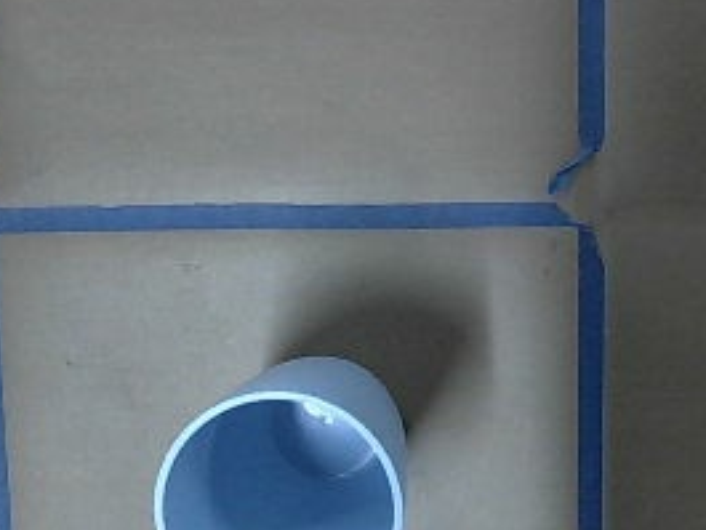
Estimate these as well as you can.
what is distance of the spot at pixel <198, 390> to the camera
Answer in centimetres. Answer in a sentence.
From the lens, the spot at pixel <198, 390> is about 50.8 cm away.
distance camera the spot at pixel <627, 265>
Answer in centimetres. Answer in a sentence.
The spot at pixel <627, 265> lies at roughly 47.4 cm from the camera.
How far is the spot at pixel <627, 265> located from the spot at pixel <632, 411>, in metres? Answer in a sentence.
The spot at pixel <627, 265> and the spot at pixel <632, 411> sit about 0.059 m from each other.
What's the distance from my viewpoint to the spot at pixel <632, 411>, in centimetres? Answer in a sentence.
The camera sees the spot at pixel <632, 411> at a depth of 48.3 cm.
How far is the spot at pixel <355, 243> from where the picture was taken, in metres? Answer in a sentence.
The range from the camera to the spot at pixel <355, 243> is 0.488 m.
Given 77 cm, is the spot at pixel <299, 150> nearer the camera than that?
Yes.
